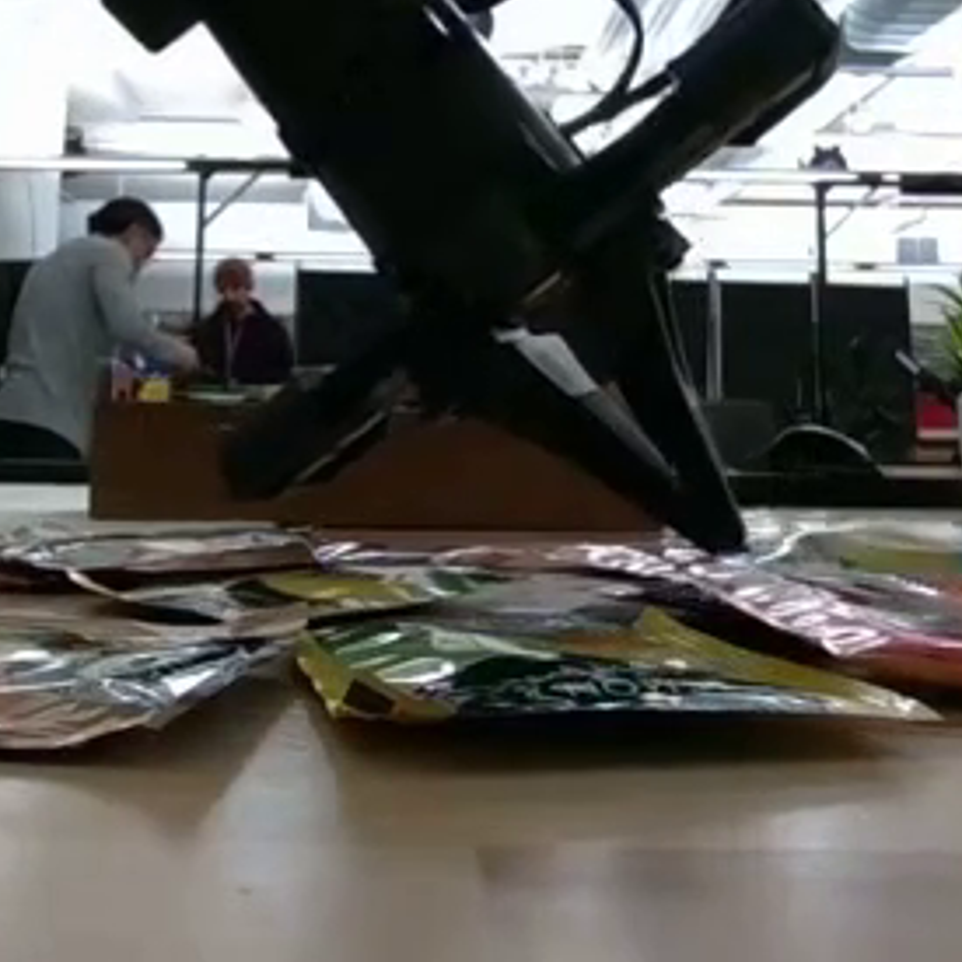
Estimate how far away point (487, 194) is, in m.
0.27
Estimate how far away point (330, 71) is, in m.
0.28
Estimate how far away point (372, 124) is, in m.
0.28
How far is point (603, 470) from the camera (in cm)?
27.3
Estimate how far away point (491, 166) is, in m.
0.27
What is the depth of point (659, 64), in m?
0.26
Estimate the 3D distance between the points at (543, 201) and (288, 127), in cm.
7.3
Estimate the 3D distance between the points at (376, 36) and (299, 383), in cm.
8.7
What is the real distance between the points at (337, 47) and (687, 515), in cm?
14.2
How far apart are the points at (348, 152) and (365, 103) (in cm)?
1.3
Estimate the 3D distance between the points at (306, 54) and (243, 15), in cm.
2.2
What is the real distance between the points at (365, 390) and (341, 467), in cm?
4.4
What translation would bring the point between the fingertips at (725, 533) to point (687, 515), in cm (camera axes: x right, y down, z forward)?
-1.1, -0.5, -0.5
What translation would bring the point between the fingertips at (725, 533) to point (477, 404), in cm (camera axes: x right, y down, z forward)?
-6.2, -3.2, -0.9
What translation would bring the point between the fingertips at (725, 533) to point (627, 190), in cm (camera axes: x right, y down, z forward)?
-2.5, -8.4, -0.5
